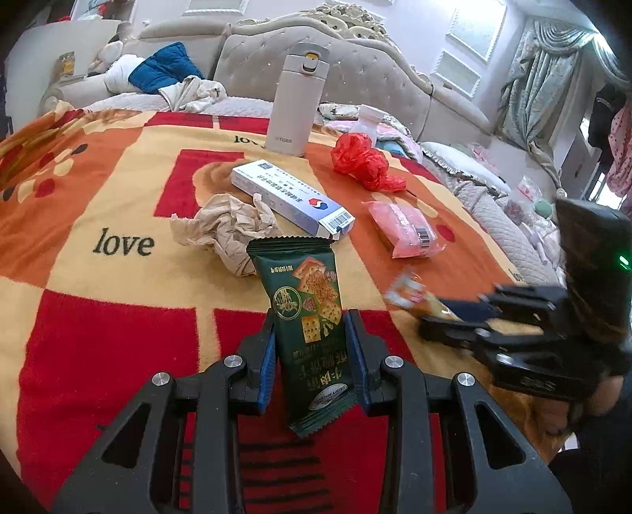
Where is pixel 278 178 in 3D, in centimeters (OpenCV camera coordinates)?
(-3.3, -7.9, 23.0)

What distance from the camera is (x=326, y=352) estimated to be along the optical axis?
0.11 metres

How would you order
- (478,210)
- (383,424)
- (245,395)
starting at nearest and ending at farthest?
(245,395) < (383,424) < (478,210)

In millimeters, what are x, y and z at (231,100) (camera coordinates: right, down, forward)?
(-421, -821, 1020)

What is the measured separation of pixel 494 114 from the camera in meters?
1.50

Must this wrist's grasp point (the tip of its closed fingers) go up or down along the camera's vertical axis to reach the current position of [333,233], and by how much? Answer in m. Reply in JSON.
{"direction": "up", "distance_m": 0.055}

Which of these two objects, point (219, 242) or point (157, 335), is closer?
point (157, 335)

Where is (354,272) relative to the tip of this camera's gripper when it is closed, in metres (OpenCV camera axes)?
(0.034, -0.024, 0.062)

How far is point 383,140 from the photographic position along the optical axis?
93.7 cm

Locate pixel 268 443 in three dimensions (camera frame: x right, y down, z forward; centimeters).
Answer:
(-2.0, 8.5, 8.8)

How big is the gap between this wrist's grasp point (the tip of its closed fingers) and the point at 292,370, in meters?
0.04

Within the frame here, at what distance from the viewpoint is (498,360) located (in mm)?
95

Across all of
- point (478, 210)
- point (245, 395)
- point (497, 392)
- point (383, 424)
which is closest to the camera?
point (245, 395)

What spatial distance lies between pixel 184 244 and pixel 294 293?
0.09 meters

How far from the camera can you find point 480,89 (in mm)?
1378

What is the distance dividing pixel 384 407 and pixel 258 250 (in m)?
0.08

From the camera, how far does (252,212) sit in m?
0.15

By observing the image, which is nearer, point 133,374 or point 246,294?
point 133,374

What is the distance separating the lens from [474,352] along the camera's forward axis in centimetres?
11.7

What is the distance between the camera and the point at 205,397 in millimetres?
60

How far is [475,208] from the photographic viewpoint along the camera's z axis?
103.7 centimetres

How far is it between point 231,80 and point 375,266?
61.79 inches

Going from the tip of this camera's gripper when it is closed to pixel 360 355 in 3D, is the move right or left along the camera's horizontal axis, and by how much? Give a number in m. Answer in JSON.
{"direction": "right", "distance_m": 0.018}

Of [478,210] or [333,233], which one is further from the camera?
[478,210]

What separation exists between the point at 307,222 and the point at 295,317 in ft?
0.37

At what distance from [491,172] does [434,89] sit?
2.499ft

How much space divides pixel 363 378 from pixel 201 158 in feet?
0.95
